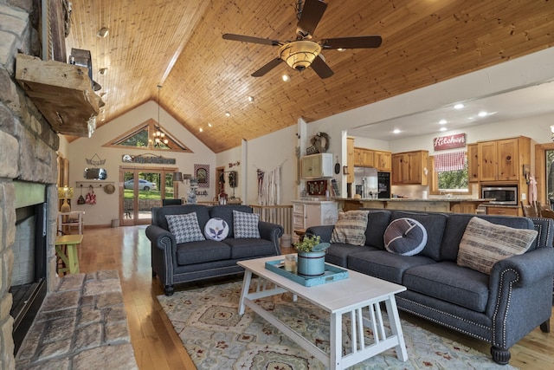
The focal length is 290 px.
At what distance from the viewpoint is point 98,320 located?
6.07 feet

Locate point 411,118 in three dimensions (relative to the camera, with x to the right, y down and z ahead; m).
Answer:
(2.60, -1.29, 5.68)

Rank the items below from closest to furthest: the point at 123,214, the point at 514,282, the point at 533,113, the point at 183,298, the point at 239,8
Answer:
the point at 514,282
the point at 183,298
the point at 239,8
the point at 533,113
the point at 123,214

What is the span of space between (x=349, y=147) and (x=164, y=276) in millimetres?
4035

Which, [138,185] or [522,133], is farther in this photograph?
[138,185]

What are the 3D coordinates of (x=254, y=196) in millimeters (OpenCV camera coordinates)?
(-677, 332, 8680)

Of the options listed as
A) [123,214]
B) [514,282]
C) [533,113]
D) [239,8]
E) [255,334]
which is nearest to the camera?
[514,282]

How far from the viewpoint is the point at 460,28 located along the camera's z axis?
321 cm

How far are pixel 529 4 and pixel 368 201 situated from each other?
3.04 m

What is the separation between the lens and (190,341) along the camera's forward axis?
225cm

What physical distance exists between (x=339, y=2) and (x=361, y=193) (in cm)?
432

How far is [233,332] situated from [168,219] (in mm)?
1785

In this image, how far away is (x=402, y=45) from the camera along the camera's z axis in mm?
3709

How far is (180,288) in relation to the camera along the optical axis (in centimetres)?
345

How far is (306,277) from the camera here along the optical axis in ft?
7.03

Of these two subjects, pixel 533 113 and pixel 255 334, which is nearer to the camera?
pixel 255 334

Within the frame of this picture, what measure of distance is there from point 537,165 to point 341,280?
5.73 m

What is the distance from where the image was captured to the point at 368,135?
7.28 metres

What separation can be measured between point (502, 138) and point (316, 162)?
384 centimetres

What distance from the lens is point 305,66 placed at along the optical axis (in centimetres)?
263

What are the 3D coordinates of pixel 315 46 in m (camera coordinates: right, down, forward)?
(0.33, -1.17, 2.48)

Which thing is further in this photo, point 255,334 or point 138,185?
point 138,185

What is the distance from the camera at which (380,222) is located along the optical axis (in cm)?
347
